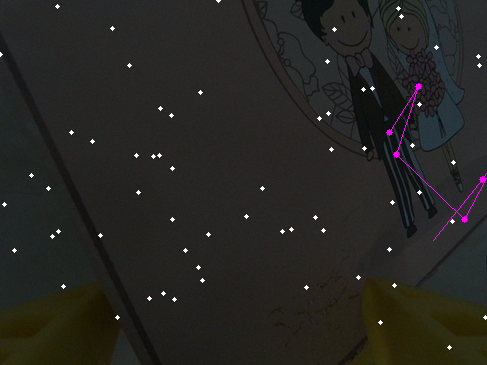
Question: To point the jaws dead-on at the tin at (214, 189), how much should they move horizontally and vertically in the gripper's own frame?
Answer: Left: 0.7 cm; up: 3.6 cm.

